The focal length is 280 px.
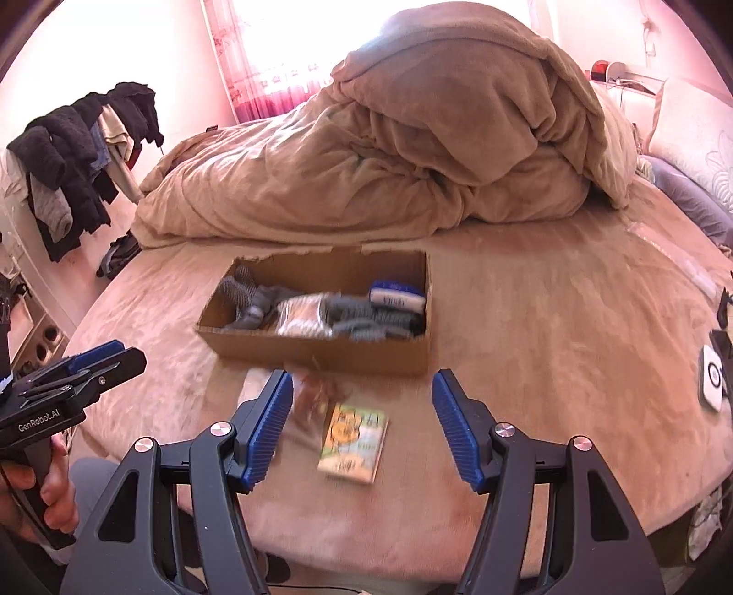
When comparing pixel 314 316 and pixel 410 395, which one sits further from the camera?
pixel 314 316

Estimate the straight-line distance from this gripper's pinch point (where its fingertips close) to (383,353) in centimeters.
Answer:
11.6

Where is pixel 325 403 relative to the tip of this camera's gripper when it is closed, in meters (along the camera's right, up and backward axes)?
(-0.034, -0.057, -0.113)

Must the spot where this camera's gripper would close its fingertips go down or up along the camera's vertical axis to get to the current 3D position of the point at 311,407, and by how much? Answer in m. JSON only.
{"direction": "down", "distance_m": 0.055}

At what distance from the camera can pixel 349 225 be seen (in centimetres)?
46.1

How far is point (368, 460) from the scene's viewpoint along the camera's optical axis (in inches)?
7.93

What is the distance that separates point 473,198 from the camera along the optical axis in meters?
0.41

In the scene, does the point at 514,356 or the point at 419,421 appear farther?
the point at 514,356

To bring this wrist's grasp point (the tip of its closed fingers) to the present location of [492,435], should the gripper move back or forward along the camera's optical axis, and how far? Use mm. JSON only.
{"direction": "back", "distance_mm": 57}

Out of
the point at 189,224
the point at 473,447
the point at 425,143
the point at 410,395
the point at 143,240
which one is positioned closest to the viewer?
the point at 473,447

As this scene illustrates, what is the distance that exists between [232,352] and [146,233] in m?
0.70

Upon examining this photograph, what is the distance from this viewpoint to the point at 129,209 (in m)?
1.40

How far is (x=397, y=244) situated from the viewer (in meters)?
0.45

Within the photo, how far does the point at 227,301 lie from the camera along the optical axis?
0.34 metres

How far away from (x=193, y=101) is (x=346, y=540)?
118.47 inches

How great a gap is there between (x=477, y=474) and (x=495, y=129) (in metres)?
0.36

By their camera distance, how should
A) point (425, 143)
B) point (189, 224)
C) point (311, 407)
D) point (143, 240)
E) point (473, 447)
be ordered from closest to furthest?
point (473, 447) → point (311, 407) → point (425, 143) → point (189, 224) → point (143, 240)

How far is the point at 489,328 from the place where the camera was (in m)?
0.29

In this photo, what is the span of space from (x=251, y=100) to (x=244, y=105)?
10.2 cm

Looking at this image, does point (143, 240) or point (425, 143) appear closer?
point (425, 143)

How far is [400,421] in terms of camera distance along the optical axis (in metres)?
0.24

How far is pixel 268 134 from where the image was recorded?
60.4 centimetres

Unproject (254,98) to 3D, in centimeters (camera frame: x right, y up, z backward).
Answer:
(-109.7, 204.3, -216.9)

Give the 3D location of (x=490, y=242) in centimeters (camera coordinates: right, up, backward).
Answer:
(20.2, 9.1, -40.7)

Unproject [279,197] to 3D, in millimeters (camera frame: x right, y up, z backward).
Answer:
(-141, 174, -445)

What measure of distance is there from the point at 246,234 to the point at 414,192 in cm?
33.0

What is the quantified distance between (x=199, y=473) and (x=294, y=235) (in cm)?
46.7
